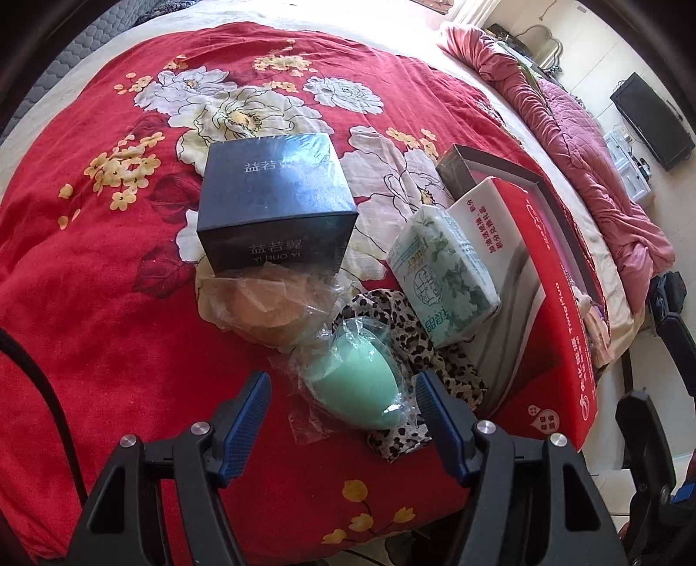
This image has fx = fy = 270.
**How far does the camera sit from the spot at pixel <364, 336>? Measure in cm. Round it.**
14 cm.

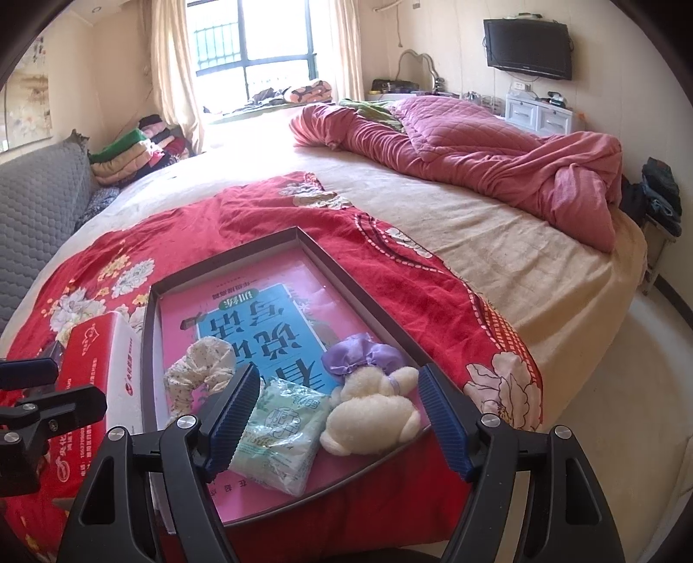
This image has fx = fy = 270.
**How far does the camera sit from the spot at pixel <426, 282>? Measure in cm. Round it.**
29 cm.

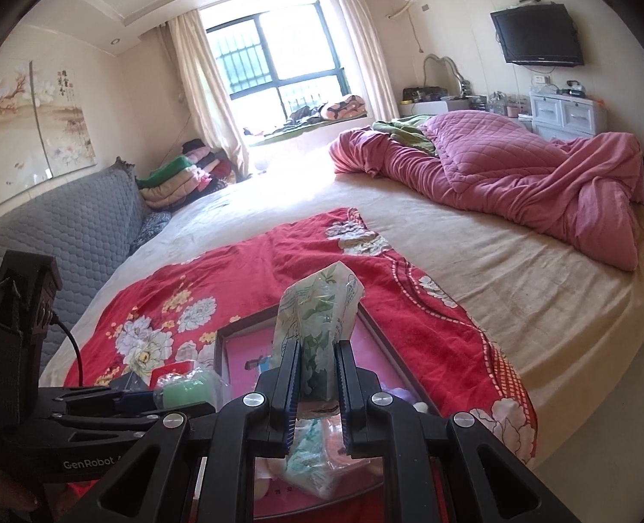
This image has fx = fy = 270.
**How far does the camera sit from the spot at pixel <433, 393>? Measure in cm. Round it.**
24 cm.

